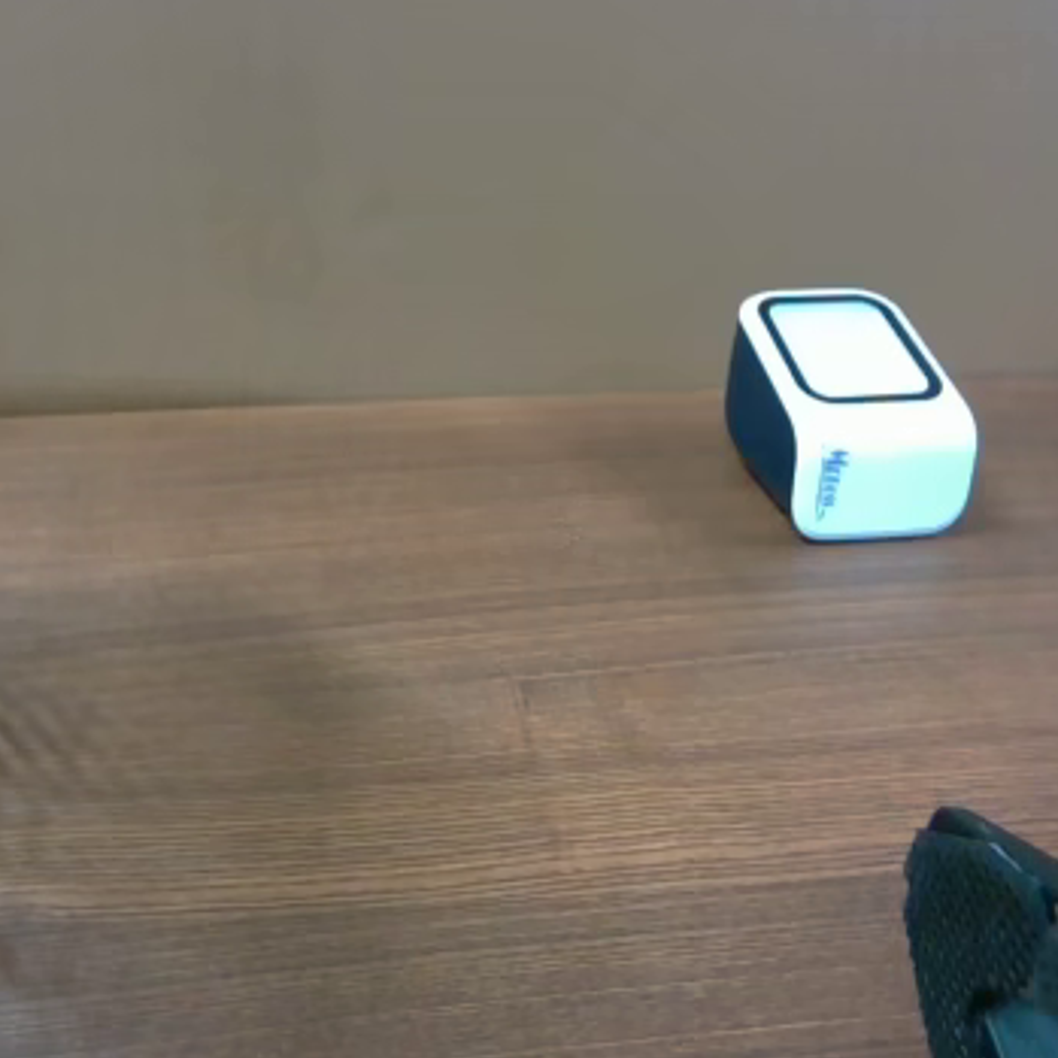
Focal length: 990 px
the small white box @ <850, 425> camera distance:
45.0 cm
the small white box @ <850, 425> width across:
11.9 cm
